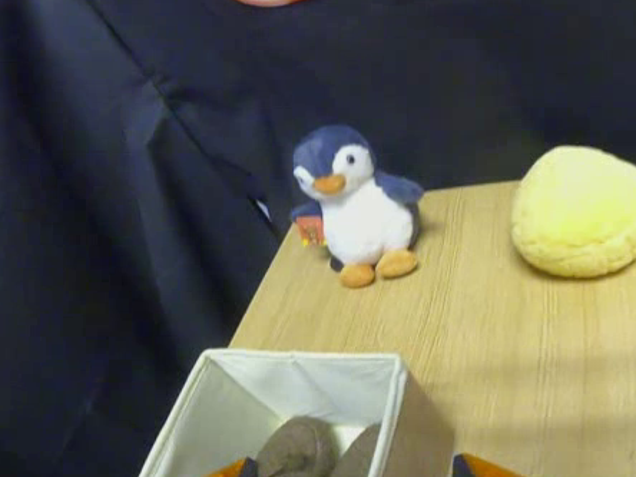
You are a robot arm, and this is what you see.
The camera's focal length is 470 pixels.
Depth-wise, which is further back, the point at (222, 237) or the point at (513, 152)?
The point at (222, 237).

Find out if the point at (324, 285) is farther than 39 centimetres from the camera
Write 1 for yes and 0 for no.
1

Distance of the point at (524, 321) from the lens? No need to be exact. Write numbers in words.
Forty-seven centimetres.

